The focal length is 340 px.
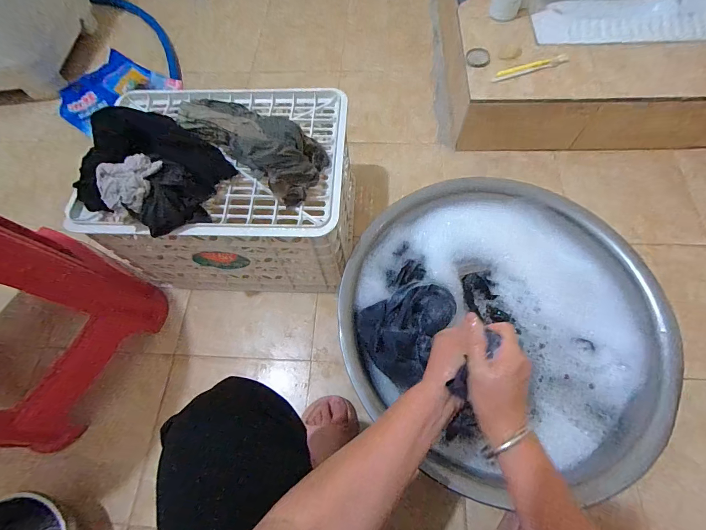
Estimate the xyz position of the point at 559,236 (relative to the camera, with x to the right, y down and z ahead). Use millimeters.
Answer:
(401, -55, 649)

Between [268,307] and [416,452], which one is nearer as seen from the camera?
[416,452]

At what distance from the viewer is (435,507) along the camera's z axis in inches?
23.93

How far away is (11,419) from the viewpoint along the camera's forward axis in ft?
2.149

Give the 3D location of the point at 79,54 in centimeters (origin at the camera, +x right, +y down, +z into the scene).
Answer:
(-89.1, -68.6, 109.3)

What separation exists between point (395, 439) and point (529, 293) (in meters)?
0.443

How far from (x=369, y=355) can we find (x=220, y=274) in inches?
15.24

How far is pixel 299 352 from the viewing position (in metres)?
0.729

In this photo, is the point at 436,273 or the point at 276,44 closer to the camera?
the point at 436,273

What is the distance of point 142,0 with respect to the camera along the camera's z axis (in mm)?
1224

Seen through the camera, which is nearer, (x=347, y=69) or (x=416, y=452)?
(x=416, y=452)

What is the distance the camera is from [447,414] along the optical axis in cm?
34.6

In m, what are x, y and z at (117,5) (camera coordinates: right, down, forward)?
(-0.824, -0.907, 1.172)

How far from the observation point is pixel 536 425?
21.53 inches

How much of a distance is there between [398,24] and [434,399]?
130.3 centimetres

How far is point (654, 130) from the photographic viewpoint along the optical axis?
2.741ft

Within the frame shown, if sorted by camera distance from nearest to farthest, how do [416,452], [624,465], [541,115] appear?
[416,452] → [624,465] → [541,115]

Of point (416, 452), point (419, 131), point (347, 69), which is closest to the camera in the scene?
point (416, 452)

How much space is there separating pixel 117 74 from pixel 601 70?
55.80 inches

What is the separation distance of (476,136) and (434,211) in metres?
0.310

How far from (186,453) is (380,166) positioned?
2.553ft

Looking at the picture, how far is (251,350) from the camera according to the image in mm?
745

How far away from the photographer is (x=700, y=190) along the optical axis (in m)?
0.840
